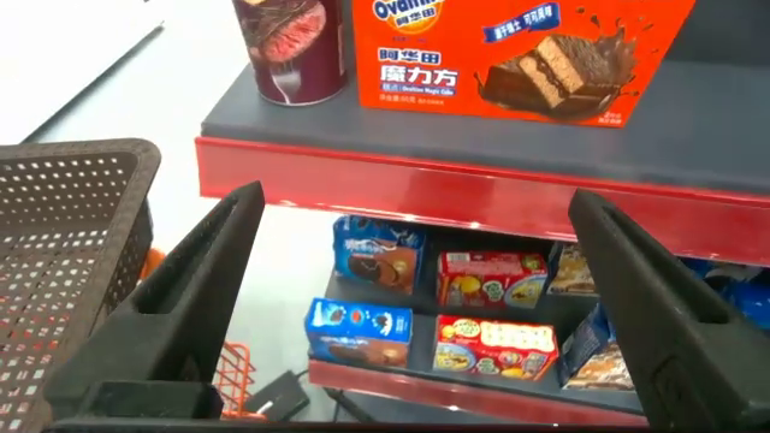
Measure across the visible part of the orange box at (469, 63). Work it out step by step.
True size ≈ 17.1 cm
Edges: (355, 63), (659, 63)
Apparent size = 659 - 355 = 304 px
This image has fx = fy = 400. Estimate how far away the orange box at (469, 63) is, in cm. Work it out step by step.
Depth = focal length × true size / apparent size = 400 × 17.1 / 304 = 22.5 cm
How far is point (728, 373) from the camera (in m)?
0.07
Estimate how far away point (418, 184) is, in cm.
24.2
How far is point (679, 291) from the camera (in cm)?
8.7
